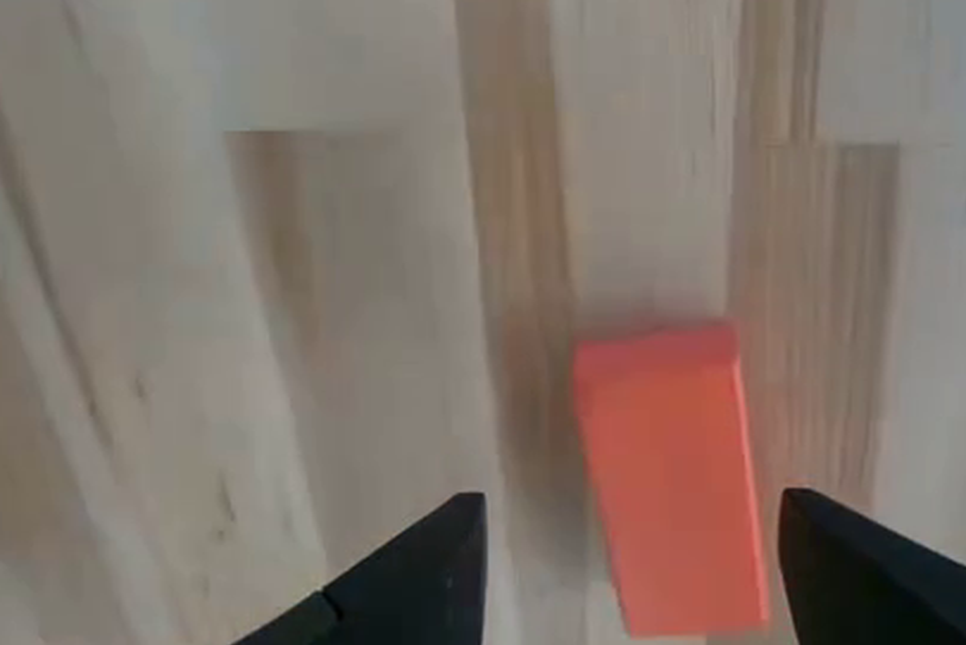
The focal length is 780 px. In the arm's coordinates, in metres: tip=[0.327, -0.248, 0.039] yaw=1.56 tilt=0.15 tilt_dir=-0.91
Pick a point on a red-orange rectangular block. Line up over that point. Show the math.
Red-orange rectangular block: pixel (657, 379)
Spot straight below the gripper: (648, 426)
Gap right in the image ≈ 0.002 m
Gap up in the image ≈ 0.009 m
Image right, in the arm's axes = (cos(yaw), sin(yaw)) = (cos(1.56), sin(1.56)) = (0.011, 1.000)
Image up, in the arm's axes = (-sin(yaw), cos(yaw)) = (-1.000, 0.011)
Move = gap right × image right + gap up × image up = 0.002 × (0.011, 1.000) + 0.009 × (-1.000, 0.011) = (-0.009, 0.002) m
Goal = tip + move = (0.327, -0.248) + (-0.009, 0.002) = (0.318, -0.246) m
Distance to move = √((-0.009)² + 0.002²) = 0.009 m
Lined up to begin with (within 0.02 m)? 0.009 < 0.02, so yes
